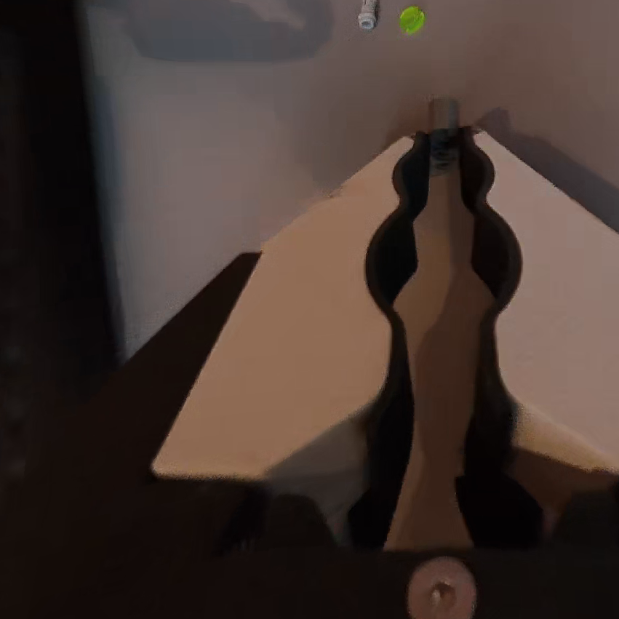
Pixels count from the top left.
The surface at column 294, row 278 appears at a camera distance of 9 cm.
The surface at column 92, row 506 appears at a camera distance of 7 cm.
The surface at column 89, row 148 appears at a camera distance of 29 cm.
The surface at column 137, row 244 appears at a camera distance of 26 cm.
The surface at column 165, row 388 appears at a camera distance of 8 cm.
